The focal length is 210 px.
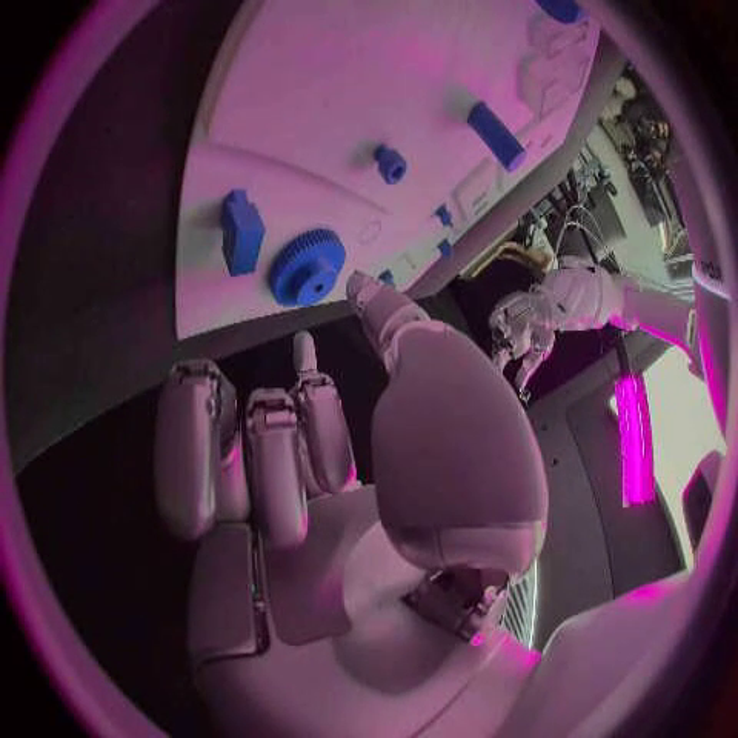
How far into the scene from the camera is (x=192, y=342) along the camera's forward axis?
13.3 cm

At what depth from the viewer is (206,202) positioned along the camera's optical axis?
63mm

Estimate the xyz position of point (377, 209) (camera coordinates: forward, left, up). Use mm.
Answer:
(145, -11, 100)

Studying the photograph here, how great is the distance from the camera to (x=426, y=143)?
10.0 cm

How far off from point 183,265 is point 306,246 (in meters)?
0.073

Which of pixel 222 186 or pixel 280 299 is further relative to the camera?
pixel 280 299

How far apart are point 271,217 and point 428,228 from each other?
19.8 cm

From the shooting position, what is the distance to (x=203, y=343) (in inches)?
5.66

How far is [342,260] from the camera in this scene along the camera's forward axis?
15.2 centimetres

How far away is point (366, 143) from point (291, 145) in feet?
0.132

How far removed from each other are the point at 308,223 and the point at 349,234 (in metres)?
0.045

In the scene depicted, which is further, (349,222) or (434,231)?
(434,231)

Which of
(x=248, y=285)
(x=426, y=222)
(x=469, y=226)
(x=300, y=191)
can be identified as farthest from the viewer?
(x=469, y=226)

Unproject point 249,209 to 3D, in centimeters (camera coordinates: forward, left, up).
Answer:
(7.1, 4.8, 5.4)

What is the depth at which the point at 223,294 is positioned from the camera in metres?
0.115

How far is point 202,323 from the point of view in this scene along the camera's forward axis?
120 mm

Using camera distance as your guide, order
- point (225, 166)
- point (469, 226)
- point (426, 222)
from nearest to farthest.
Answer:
point (225, 166) < point (426, 222) < point (469, 226)

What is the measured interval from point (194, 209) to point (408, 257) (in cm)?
25.9

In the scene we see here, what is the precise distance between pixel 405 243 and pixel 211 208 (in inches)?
8.21

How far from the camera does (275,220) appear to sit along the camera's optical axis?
98 millimetres

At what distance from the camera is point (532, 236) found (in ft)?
3.343

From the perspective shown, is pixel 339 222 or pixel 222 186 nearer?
pixel 222 186

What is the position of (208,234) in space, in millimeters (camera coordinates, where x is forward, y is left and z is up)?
(75, 74, 52)
